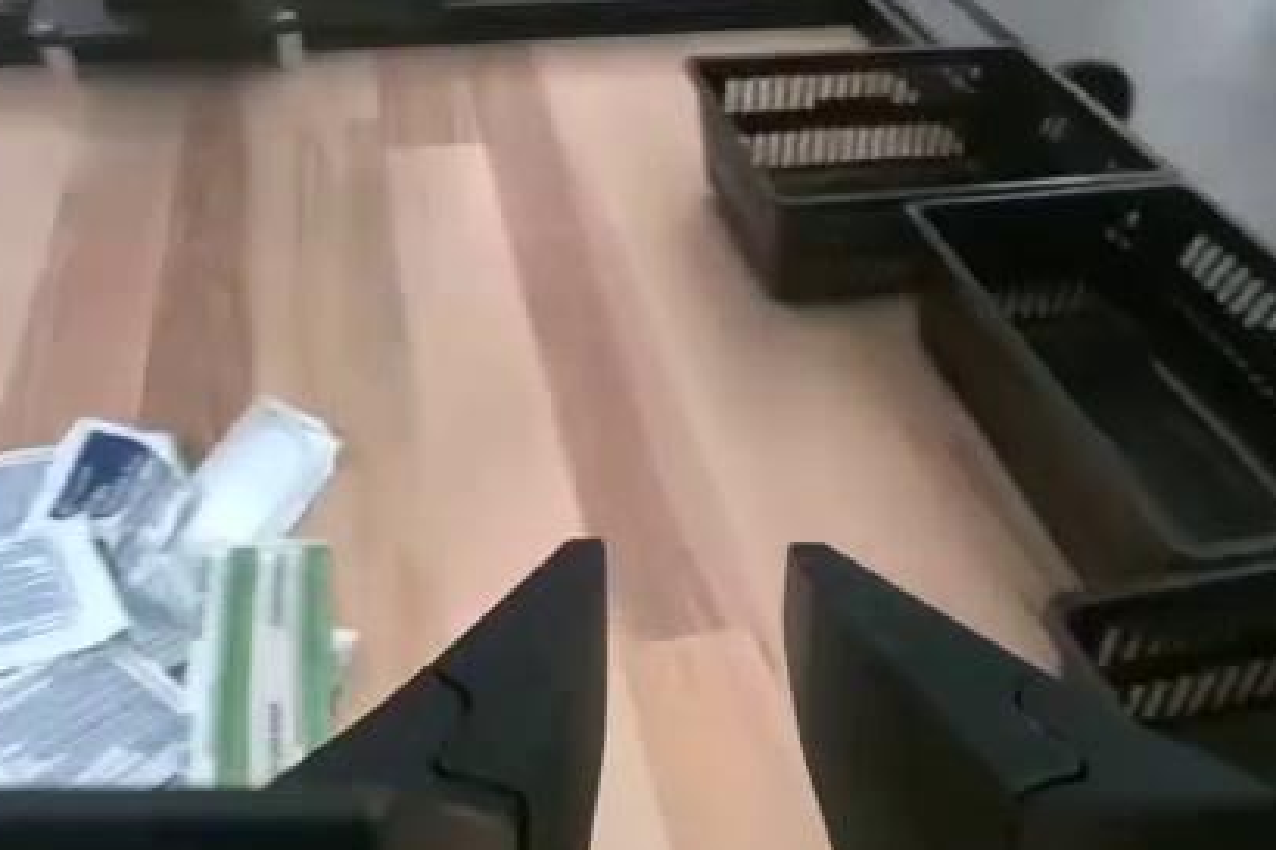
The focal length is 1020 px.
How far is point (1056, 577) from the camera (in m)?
0.29
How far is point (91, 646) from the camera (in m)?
0.24
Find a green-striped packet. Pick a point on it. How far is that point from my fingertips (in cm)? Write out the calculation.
Where the fingertips would meet: at (700, 579), depth ≈ 10.9 cm
Green-striped packet: at (266, 667), depth ≈ 25.1 cm
Ahead = object depth − fingertip depth = 25.1 − 10.9 = 14.2 cm
Right of the fingertips ≈ -9.4 cm
Down from the fingertips ≈ 4.6 cm
Distance = √(ahead² + right² + down²) = √(14.2² + (-9.4)² + 4.6²) = 17.6 cm
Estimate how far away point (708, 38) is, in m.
0.56
